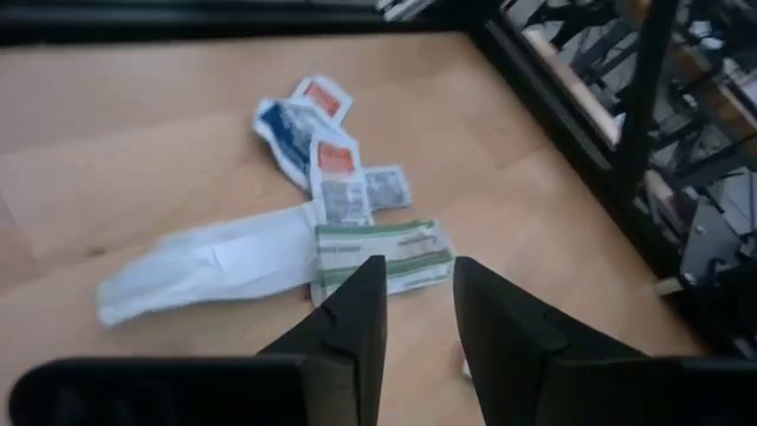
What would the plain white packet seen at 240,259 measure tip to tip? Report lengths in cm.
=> 8.0 cm
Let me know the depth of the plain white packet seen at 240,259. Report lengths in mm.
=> 149 mm
